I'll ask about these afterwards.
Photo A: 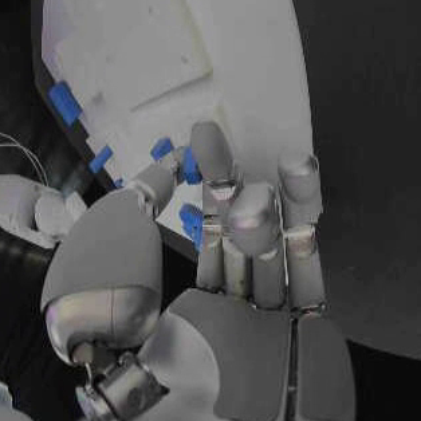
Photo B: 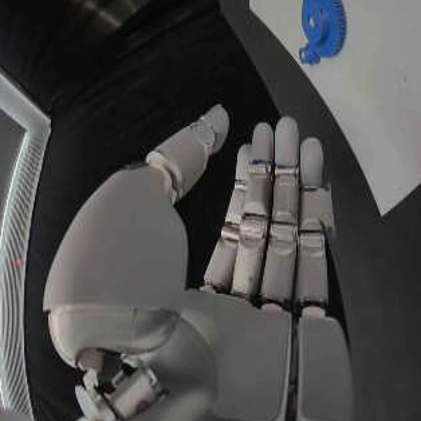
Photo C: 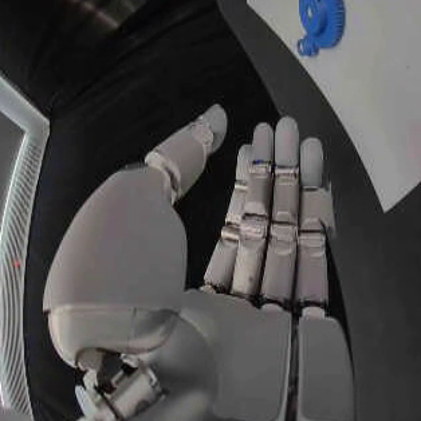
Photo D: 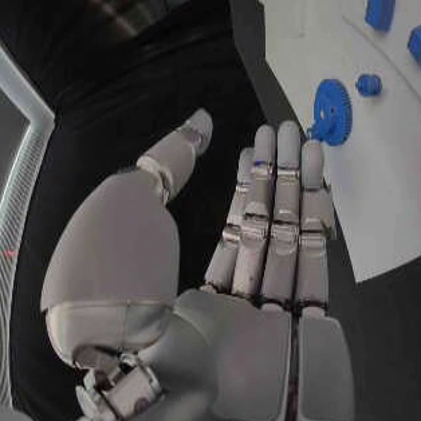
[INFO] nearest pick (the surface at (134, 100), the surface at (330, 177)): the surface at (330, 177)
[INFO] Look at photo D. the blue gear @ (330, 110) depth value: 156 millimetres
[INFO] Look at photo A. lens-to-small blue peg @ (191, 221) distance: 230 millimetres
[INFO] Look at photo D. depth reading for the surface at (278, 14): 211 millimetres
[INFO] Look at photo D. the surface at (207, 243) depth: 711 millimetres
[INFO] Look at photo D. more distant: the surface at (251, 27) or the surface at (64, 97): the surface at (64, 97)
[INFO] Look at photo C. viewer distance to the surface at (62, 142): 1076 millimetres
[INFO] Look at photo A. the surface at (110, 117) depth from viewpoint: 192 millimetres
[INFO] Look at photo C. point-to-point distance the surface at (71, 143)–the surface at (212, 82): 1052 millimetres
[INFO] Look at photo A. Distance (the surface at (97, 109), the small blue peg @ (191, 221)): 178 millimetres
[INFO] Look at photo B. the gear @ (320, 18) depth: 110 millimetres
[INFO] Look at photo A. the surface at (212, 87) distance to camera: 99 millimetres
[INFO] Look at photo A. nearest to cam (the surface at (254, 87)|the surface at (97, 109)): the surface at (254, 87)
